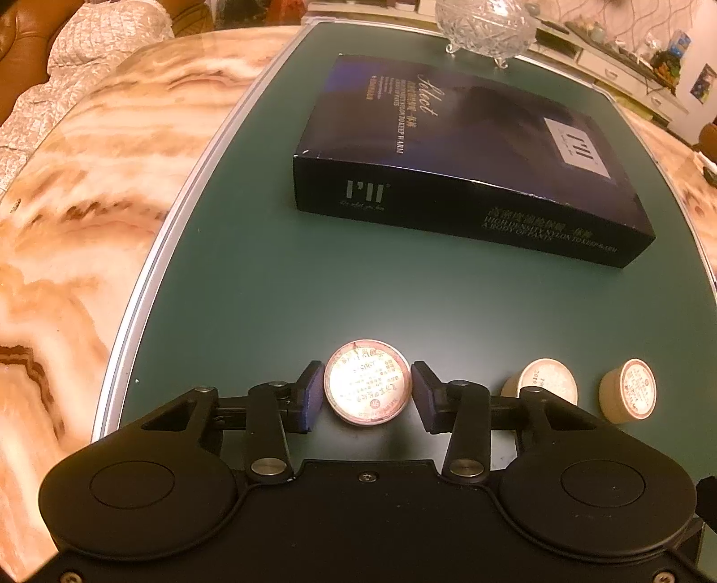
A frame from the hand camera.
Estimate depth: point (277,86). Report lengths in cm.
Approximately 30.2 centimeters.
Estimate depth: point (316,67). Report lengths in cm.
The depth is 33.0 centimeters.
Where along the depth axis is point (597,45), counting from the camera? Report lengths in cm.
I'd estimate 113.5 centimeters.
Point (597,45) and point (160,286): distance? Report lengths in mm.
Just about 2158 millimeters.
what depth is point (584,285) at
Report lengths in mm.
Point (584,285) sits about 215 millimeters away.
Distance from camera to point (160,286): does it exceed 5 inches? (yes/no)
yes
